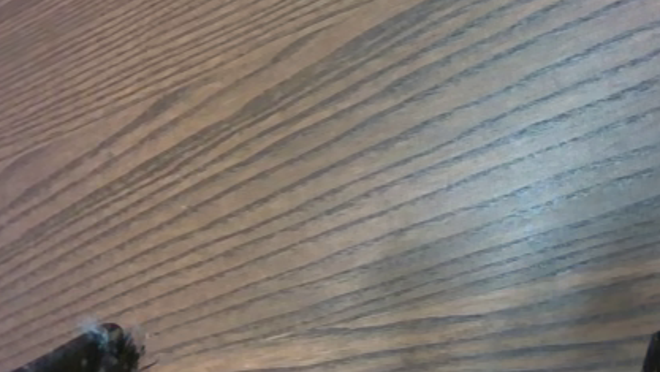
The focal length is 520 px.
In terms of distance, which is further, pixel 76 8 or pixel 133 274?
pixel 76 8

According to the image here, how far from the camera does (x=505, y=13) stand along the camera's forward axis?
7.19 inches

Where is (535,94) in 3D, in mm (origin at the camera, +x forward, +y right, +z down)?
(175, 74, -33)

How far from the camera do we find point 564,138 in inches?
6.66

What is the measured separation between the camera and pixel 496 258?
0.177m

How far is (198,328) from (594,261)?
0.164 m

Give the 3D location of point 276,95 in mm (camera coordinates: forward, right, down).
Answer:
(226, -22, -39)

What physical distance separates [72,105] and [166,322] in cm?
12.7

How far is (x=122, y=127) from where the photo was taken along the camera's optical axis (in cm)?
26.5

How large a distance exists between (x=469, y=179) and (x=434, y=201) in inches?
0.61

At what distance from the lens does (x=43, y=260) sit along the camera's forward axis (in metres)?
0.281

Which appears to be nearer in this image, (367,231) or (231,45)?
(367,231)

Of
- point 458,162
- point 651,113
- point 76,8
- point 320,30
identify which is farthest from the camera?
point 76,8

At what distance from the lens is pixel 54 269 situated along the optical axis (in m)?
0.277

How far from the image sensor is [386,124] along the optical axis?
0.201 meters

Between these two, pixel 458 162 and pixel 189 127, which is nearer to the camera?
pixel 458 162

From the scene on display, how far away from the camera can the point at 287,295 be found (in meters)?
0.214

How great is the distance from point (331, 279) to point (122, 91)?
147 millimetres

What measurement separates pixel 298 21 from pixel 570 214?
13.8cm

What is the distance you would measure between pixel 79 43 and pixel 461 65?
207 mm

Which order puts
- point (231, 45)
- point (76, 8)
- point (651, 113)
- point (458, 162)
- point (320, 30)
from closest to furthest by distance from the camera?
point (651, 113) < point (458, 162) < point (320, 30) < point (231, 45) < point (76, 8)

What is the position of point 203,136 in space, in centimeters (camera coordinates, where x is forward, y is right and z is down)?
(24.2, -5.6, -2.3)

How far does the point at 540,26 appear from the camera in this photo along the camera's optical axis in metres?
0.176
